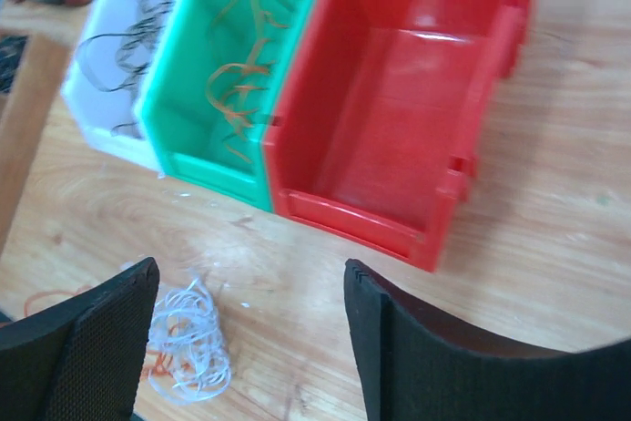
The red bin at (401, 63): nearer than 100 millimetres to the end effector's fingertips? No.
